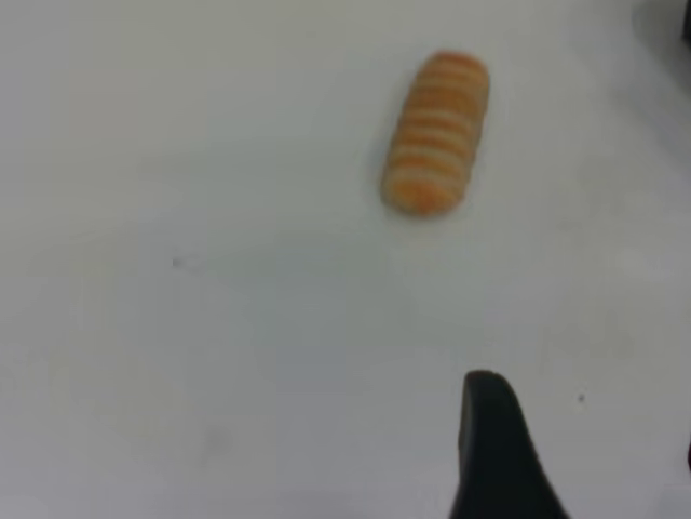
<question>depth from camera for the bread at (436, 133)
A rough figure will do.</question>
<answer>Roughly 49 cm from the viewpoint.</answer>
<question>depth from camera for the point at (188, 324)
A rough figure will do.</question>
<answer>Roughly 46 cm from the viewpoint.</answer>
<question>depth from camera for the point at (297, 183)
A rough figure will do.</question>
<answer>Roughly 51 cm from the viewpoint.</answer>
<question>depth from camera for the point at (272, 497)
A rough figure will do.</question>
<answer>Roughly 42 cm from the viewpoint.</answer>
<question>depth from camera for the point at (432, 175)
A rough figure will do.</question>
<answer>Roughly 48 cm from the viewpoint.</answer>
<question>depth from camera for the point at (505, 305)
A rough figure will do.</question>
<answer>Roughly 48 cm from the viewpoint.</answer>
